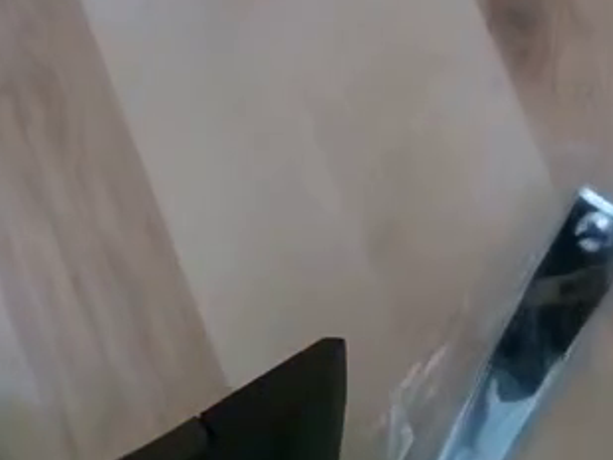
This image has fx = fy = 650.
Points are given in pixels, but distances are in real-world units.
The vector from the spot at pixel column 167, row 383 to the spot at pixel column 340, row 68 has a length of 8.5 centimetres.
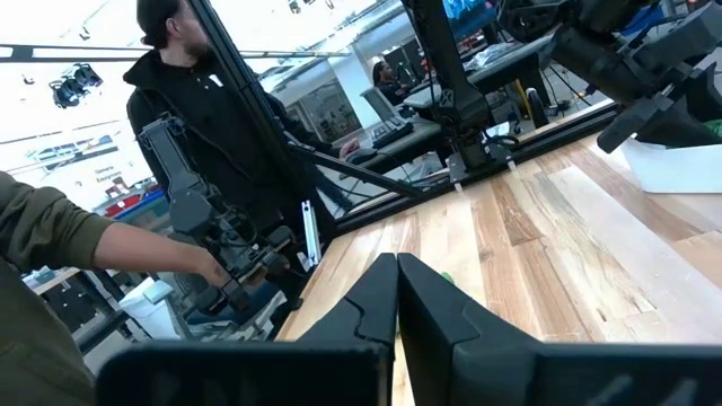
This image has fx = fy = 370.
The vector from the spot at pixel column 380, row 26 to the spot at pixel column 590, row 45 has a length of 475.7 centimetres.
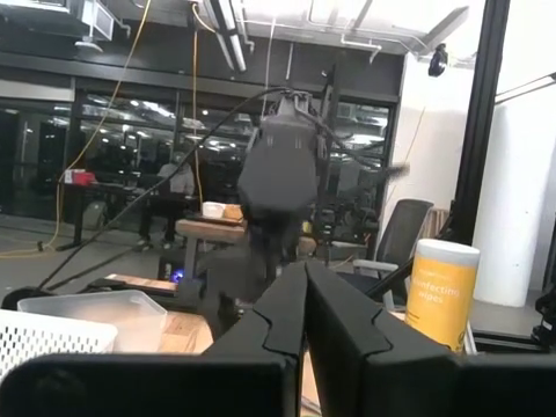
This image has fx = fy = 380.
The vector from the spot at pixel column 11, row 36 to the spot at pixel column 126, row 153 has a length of 185.4 centimetres.
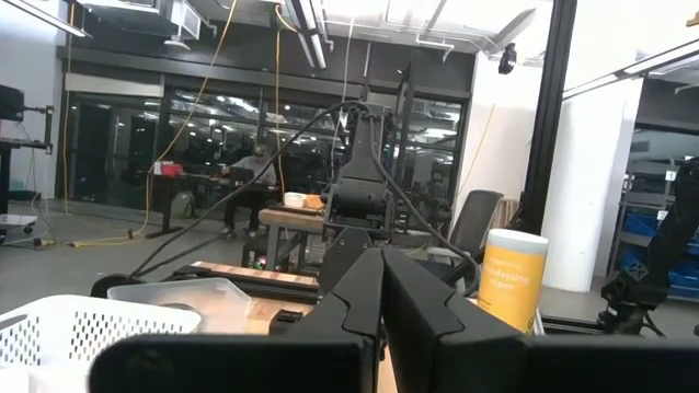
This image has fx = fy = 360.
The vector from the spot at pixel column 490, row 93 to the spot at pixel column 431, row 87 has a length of 64.1 centimetres.
